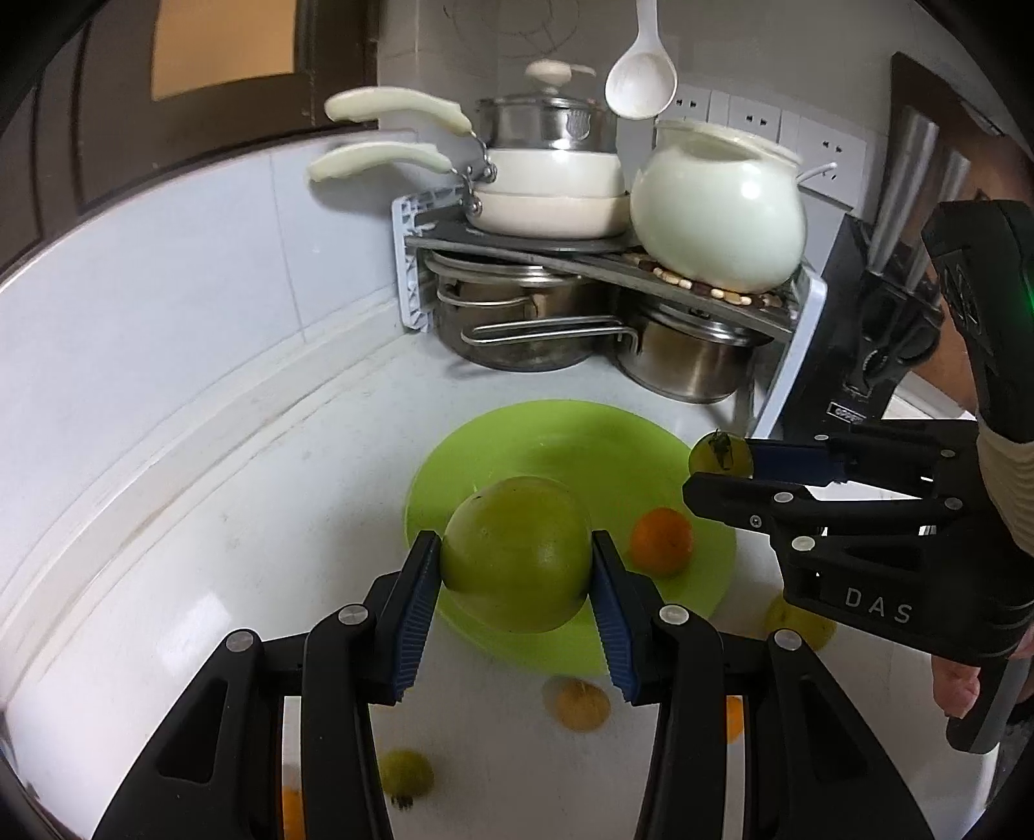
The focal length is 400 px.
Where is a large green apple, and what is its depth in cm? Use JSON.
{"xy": [517, 552], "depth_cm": 9.8}
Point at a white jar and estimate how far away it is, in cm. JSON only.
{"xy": [718, 207], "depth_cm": 21.5}
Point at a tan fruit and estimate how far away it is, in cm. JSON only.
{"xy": [582, 705], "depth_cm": 15.7}
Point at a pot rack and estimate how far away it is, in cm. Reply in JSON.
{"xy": [582, 245], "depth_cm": 31.0}
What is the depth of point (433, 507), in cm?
25.4
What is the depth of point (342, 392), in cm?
37.5
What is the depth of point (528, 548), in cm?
9.9
